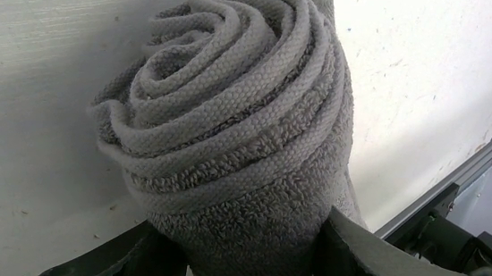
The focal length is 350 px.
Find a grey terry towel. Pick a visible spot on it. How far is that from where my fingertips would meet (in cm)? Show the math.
Where the fingertips would meet: pixel (251, 195), depth ≈ 14.8 cm
Grey terry towel: pixel (225, 126), depth ≈ 8.2 cm
Ahead = object depth - fingertip depth = 8.2 - 14.8 = -6.6 cm
Right of the fingertips ≈ -0.2 cm
Down from the fingertips ≈ -2.7 cm
Straight-line distance = √(ahead² + right² + down²) = √((-6.6)² + (-0.2)² + (-2.7)²) = 7.1 cm
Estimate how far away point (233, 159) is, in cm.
8.4
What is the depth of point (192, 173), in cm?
8.4
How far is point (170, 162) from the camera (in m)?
0.083
